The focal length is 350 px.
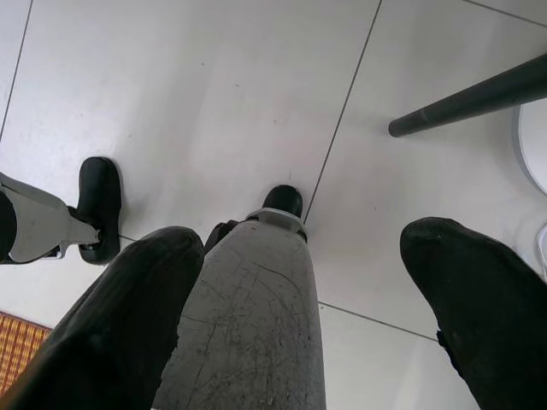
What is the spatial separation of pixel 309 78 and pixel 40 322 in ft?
2.079

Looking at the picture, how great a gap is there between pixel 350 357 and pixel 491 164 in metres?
0.408

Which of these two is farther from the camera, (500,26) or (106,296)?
(500,26)

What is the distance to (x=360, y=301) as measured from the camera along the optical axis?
595 mm

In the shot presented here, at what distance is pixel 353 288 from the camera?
595 millimetres

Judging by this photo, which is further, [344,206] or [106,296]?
[344,206]

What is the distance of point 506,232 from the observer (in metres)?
0.574

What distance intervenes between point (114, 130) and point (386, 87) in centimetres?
46.8

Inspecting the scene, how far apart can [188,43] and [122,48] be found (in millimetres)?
115

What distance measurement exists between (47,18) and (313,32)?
46.0 centimetres

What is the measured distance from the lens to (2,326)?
622mm

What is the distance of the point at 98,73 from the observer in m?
0.591

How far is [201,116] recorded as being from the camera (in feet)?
1.920

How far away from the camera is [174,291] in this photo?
0.082 m

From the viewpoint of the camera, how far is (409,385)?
0.604m

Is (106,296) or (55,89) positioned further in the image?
(55,89)

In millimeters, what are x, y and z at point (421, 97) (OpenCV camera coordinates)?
(246, -171, 572)

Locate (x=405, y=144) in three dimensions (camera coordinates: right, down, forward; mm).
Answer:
(221, -94, 578)

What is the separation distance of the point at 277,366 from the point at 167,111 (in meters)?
0.554

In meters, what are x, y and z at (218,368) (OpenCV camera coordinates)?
(-0.016, 0.048, 0.097)

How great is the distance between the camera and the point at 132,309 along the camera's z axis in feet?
0.208
